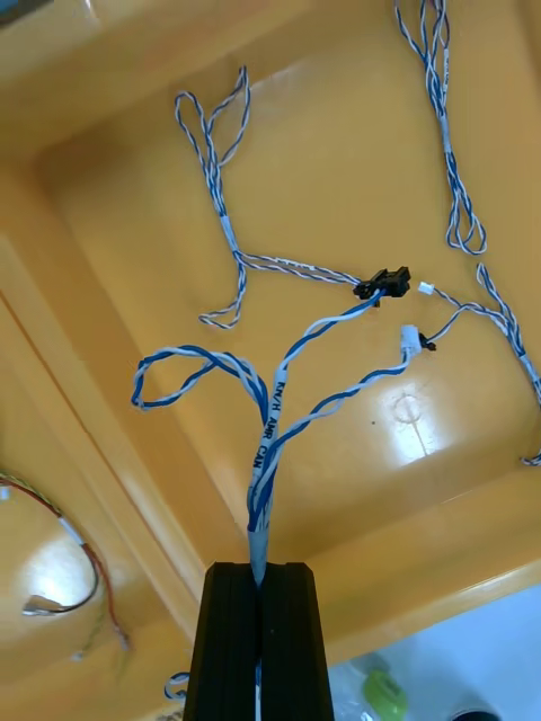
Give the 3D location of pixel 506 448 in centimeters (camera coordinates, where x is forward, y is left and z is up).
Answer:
(28.6, -15.9, -5.7)

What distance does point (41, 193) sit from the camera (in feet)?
0.78

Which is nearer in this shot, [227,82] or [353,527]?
[227,82]

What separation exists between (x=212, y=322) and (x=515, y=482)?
22.0cm

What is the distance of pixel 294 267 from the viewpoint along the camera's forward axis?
0.26 meters

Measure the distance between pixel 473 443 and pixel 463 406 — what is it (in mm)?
27

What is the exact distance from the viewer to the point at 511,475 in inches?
11.40

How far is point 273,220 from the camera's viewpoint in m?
0.25

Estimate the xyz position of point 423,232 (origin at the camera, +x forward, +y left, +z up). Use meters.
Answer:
(0.251, -0.092, 0.072)

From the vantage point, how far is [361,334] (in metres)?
0.27

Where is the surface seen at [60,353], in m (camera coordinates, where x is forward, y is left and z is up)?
(0.203, 0.092, 0.003)

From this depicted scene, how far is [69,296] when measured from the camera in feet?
0.72

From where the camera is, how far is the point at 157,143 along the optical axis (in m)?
0.24

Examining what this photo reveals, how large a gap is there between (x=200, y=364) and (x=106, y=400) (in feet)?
0.23

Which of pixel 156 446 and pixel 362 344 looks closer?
pixel 156 446

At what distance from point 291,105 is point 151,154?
0.260 ft

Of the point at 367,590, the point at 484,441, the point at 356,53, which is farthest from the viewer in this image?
the point at 484,441

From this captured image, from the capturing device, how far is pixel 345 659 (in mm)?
249

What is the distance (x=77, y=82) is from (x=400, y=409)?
243 millimetres

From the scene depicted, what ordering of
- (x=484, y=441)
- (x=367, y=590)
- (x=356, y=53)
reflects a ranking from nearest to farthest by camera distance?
(x=356, y=53) → (x=367, y=590) → (x=484, y=441)

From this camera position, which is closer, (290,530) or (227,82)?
(227,82)

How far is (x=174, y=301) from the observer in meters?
0.26

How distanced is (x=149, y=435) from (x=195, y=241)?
0.11 metres
